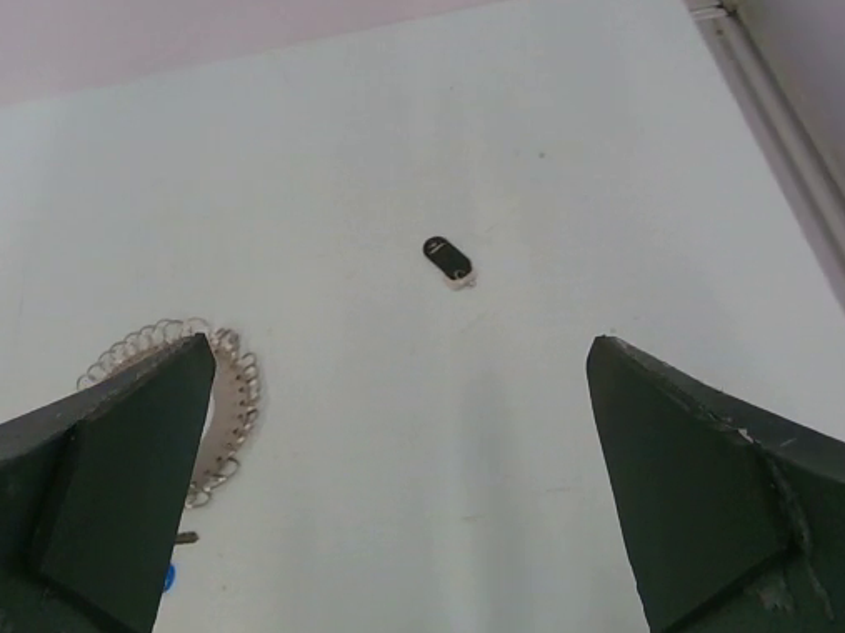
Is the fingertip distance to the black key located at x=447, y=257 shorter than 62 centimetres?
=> yes
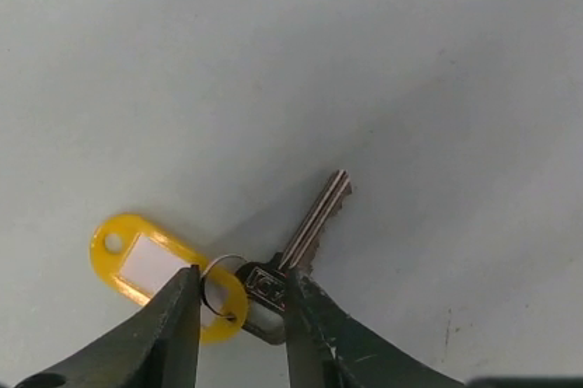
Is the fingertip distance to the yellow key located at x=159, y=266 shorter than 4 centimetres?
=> yes
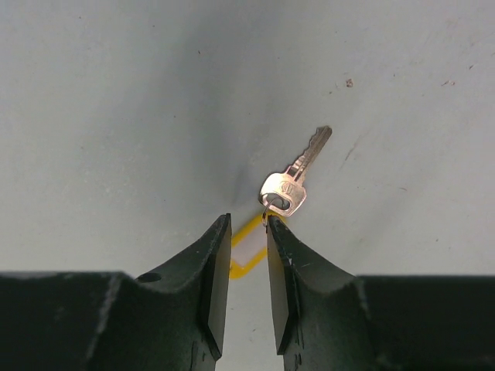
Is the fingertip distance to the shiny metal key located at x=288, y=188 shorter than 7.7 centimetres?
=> yes
